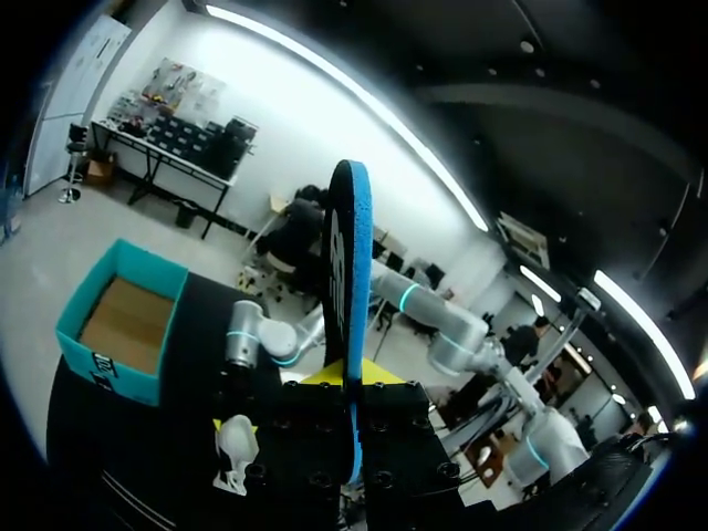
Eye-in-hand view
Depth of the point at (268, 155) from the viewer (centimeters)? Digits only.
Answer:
257
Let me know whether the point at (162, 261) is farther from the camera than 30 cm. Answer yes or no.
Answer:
Yes.
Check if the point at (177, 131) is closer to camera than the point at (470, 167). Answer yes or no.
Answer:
Yes.
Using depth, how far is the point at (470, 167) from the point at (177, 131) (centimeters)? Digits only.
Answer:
416
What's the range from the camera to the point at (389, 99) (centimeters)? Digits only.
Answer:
231
